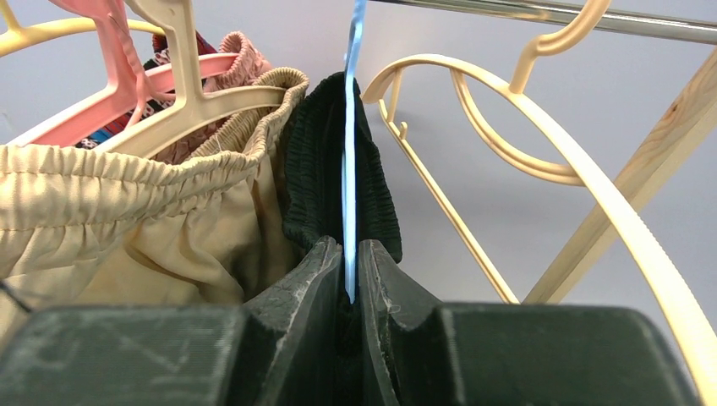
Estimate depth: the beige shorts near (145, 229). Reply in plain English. It's 180 millimeters away.
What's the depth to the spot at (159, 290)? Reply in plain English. It's roughly 197 millimeters from the lens.
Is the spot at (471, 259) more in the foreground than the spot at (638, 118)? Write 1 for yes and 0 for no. 0
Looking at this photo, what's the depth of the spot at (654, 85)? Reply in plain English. Close to 392 millimeters.
